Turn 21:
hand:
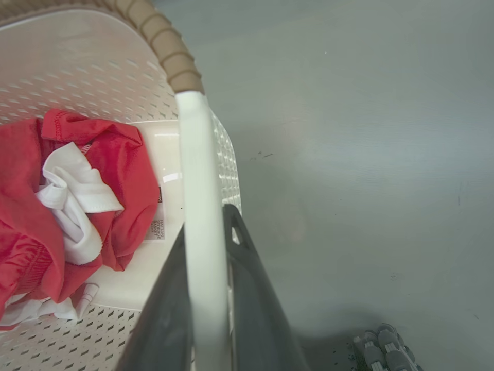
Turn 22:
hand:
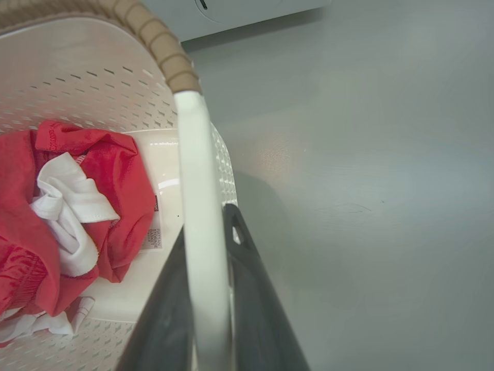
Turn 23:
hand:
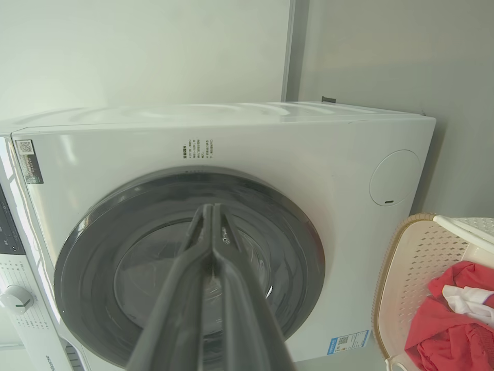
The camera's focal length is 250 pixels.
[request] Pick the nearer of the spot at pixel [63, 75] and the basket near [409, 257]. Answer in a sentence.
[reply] Of the spot at pixel [63, 75] and the basket near [409, 257], the shallower in depth is the basket near [409, 257].
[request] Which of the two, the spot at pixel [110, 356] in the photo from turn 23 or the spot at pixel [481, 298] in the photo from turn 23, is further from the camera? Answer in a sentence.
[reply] Between the spot at pixel [110, 356] in the photo from turn 23 and the spot at pixel [481, 298] in the photo from turn 23, the greater distance from the camera belongs to the spot at pixel [110, 356] in the photo from turn 23.
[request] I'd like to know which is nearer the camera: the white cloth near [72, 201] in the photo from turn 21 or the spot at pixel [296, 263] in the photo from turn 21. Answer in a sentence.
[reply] Depth-wise, of the white cloth near [72, 201] in the photo from turn 21 and the spot at pixel [296, 263] in the photo from turn 21, the nearer is the white cloth near [72, 201] in the photo from turn 21.
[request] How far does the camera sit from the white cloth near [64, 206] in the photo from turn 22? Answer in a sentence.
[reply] The photo places the white cloth near [64, 206] in the photo from turn 22 at a depth of 17.8 centimeters.
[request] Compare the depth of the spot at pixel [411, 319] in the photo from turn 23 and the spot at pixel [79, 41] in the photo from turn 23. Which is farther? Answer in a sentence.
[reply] Of the spot at pixel [411, 319] in the photo from turn 23 and the spot at pixel [79, 41] in the photo from turn 23, the one farther from the camera is the spot at pixel [79, 41] in the photo from turn 23.
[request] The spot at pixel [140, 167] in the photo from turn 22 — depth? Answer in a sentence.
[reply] The spot at pixel [140, 167] in the photo from turn 22 appears at a camera distance of 22.5 centimeters.
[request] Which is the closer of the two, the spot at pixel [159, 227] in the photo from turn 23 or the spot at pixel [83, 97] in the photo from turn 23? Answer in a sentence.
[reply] Depth-wise, of the spot at pixel [159, 227] in the photo from turn 23 and the spot at pixel [83, 97] in the photo from turn 23, the nearer is the spot at pixel [159, 227] in the photo from turn 23.
